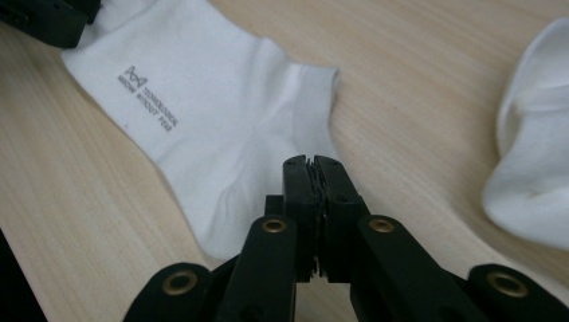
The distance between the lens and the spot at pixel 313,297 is 10.6 cm.
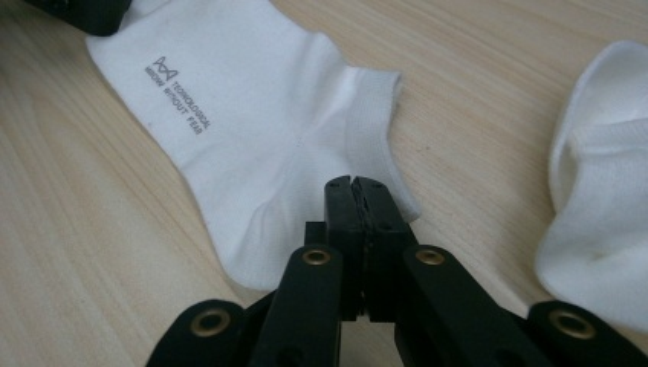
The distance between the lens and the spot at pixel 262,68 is 13.7 cm.
